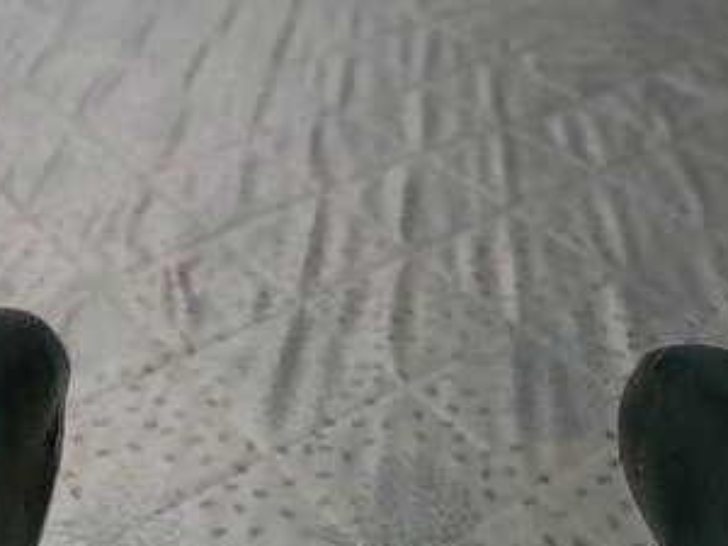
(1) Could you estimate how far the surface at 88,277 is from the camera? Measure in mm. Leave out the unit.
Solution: 658
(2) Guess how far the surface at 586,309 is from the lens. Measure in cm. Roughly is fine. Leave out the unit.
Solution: 66
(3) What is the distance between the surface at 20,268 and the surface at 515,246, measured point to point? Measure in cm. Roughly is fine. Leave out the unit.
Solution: 35
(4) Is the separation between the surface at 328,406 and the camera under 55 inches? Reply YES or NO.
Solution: YES
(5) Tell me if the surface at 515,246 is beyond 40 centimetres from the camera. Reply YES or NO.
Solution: YES
